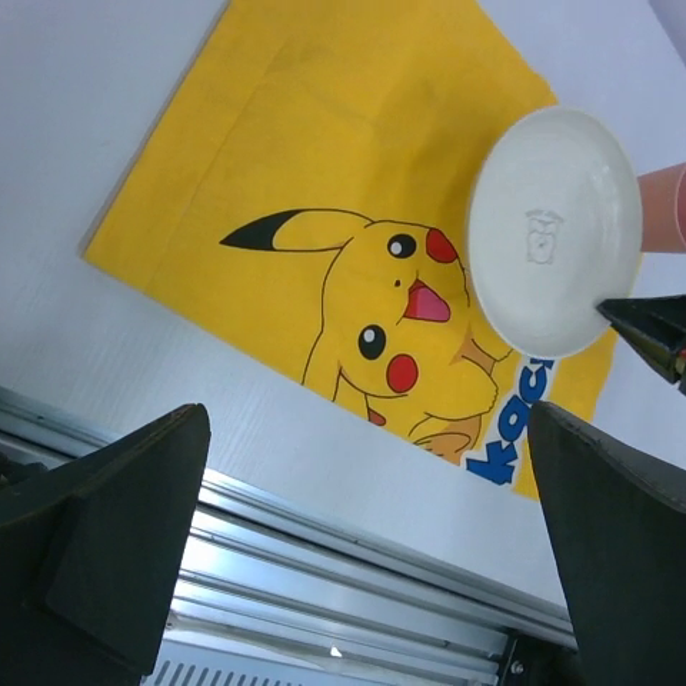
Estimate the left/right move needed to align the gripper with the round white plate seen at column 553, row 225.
Probably 16.1 centimetres to the right.
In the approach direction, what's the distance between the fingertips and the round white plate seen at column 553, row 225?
31.0 centimetres forward.
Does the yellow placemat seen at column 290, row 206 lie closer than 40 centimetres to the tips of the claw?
yep
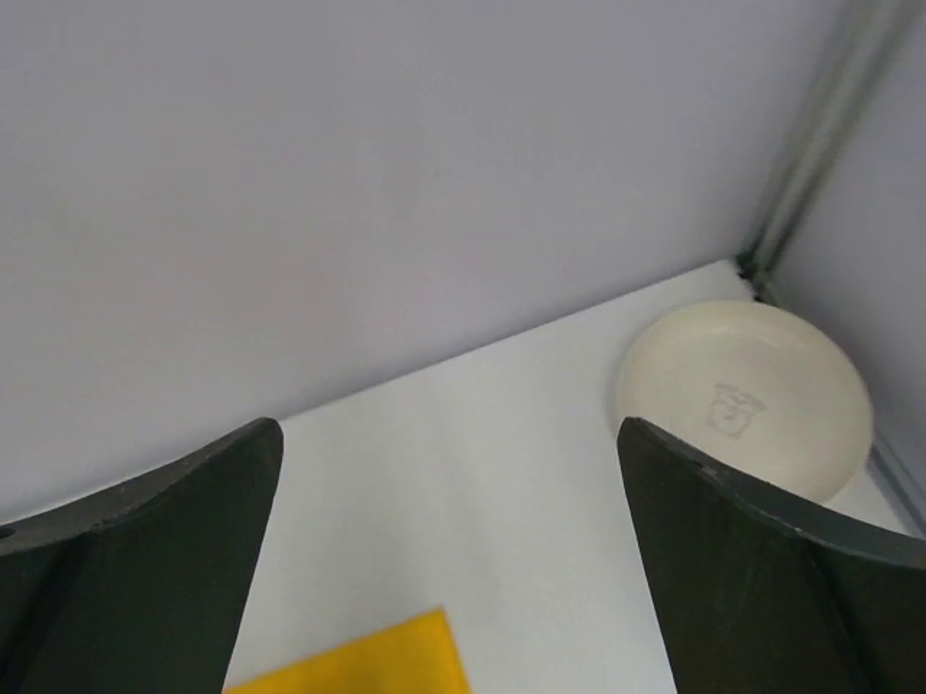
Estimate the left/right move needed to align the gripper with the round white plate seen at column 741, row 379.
Probably 25.8 centimetres to the right.
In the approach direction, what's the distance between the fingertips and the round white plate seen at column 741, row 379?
22.9 centimetres forward.
